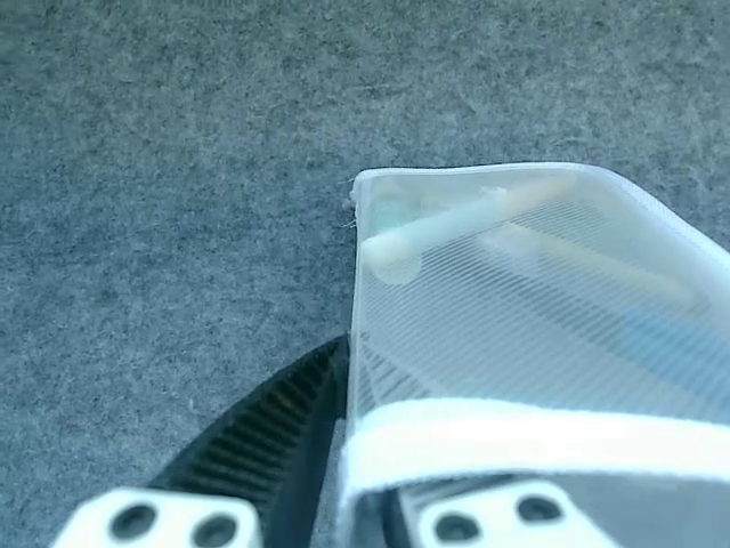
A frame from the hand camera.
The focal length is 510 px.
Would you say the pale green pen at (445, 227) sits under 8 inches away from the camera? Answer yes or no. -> no
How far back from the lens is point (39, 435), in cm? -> 27.1 centimetres
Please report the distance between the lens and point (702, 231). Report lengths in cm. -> 26.8 centimetres
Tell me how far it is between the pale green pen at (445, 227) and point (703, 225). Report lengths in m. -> 0.137 metres
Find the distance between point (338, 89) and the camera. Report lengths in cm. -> 27.9 centimetres
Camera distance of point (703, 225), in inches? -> 10.6 inches
